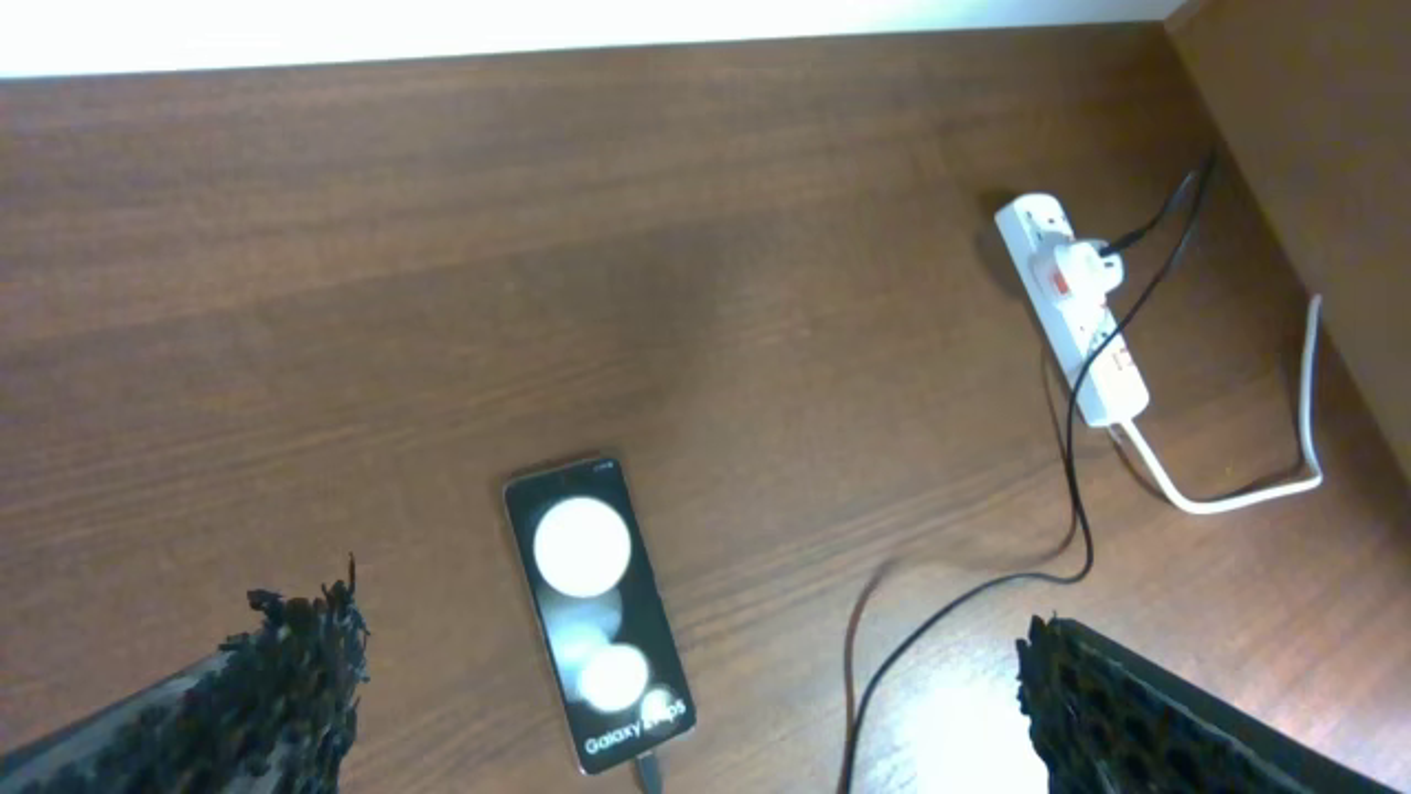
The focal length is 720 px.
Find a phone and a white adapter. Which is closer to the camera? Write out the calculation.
Phone: at (625, 693), depth ≈ 39.8 cm
White adapter: at (1070, 276), depth ≈ 56.7 cm
Compare the depths: 39.8 < 56.7
Answer: phone
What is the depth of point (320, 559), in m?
0.367
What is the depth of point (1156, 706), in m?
0.072
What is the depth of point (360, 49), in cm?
44.2
